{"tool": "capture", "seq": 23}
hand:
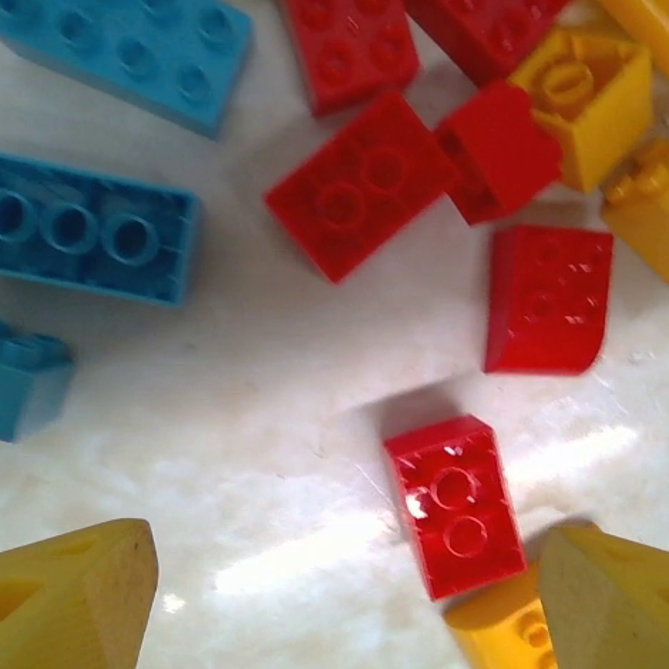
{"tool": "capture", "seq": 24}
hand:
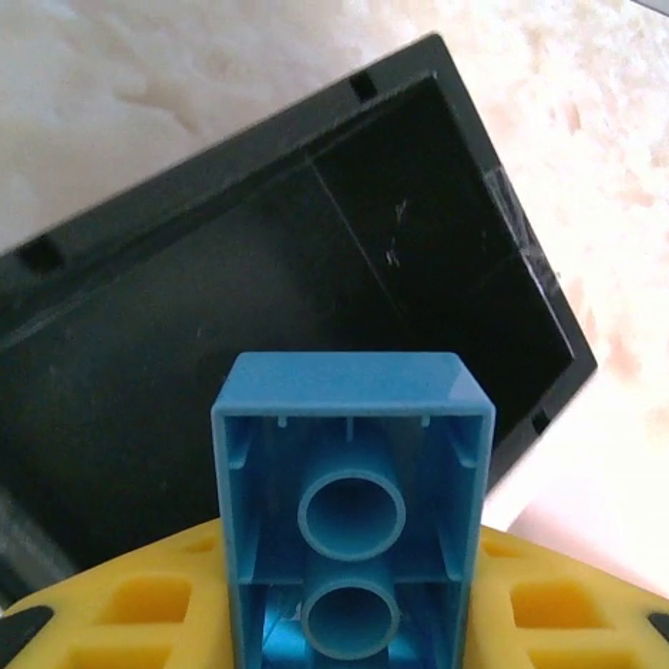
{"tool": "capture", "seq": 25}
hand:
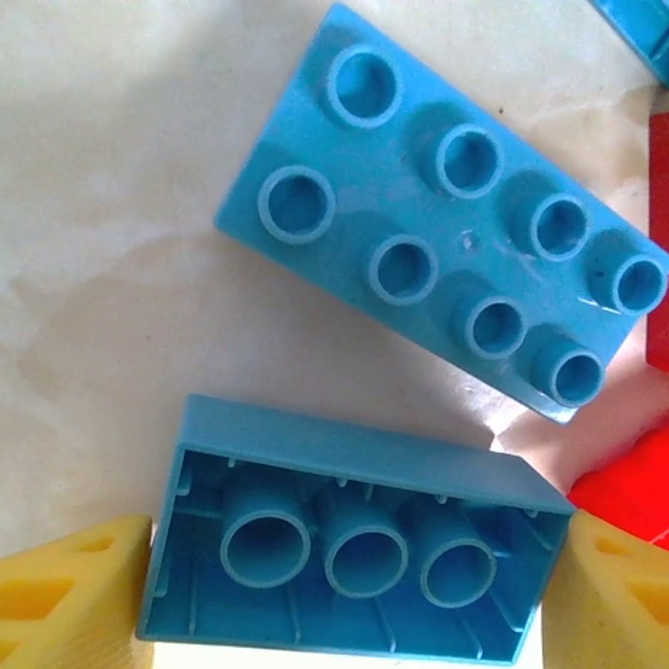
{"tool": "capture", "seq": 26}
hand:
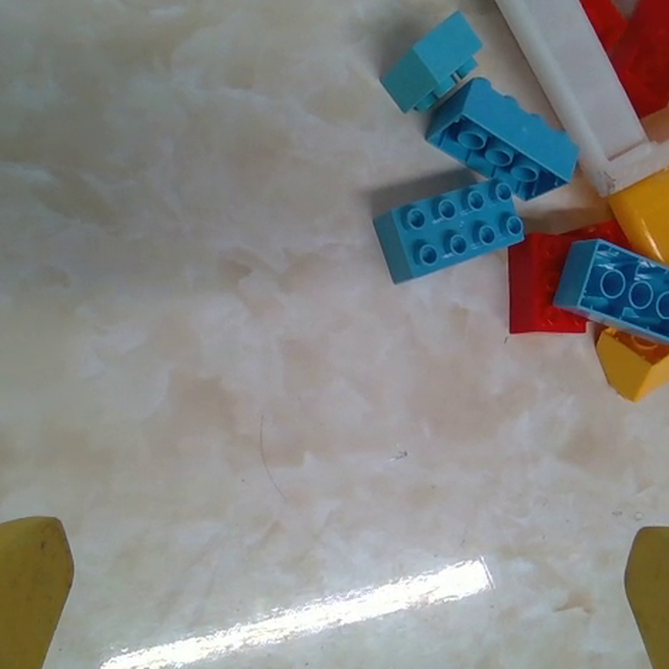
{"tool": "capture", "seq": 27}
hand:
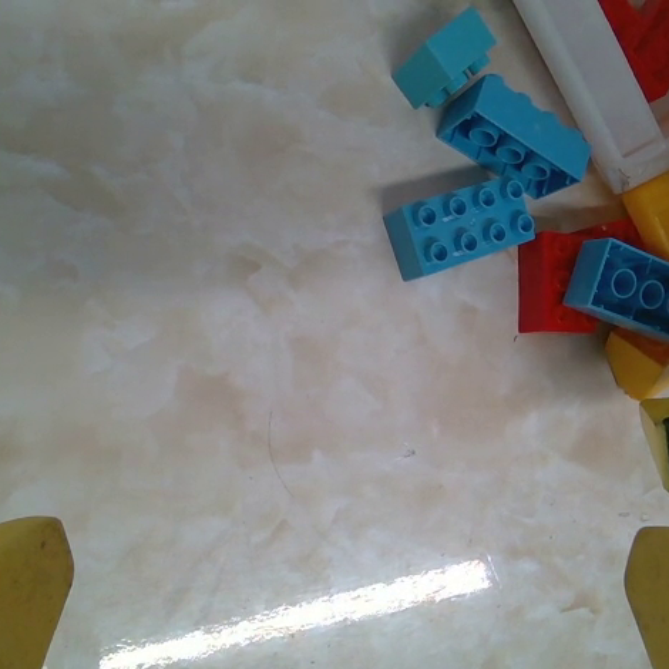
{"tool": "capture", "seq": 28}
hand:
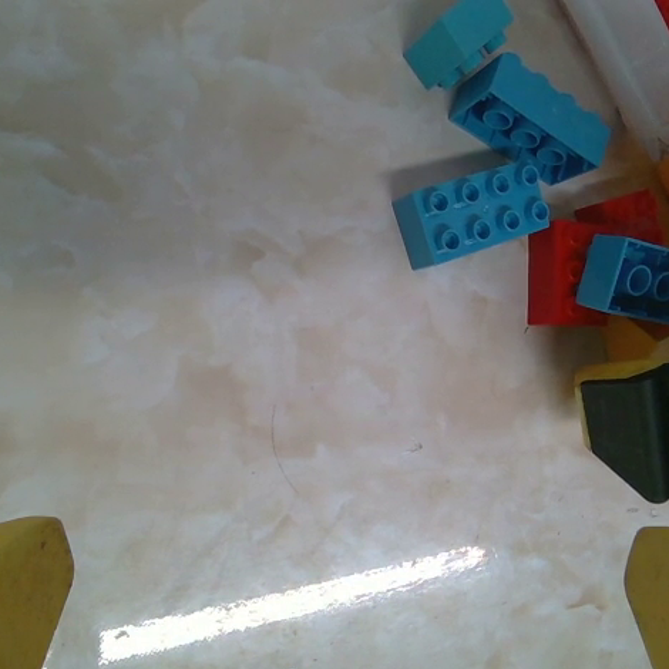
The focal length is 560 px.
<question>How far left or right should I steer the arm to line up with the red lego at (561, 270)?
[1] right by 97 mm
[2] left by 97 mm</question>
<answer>1</answer>
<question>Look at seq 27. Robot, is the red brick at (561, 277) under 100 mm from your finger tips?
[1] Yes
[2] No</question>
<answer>2</answer>
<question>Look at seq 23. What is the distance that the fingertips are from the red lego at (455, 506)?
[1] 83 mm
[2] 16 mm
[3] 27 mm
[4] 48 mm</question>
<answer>1</answer>
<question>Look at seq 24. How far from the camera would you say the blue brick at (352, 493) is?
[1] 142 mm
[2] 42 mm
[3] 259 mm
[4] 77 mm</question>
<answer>4</answer>
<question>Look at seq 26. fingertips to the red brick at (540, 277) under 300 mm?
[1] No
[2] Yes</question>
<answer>2</answer>
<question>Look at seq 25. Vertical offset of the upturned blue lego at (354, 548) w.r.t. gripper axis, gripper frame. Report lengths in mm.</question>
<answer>Up by 6 mm.</answer>
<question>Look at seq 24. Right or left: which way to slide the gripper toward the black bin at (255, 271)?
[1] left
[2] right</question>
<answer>1</answer>
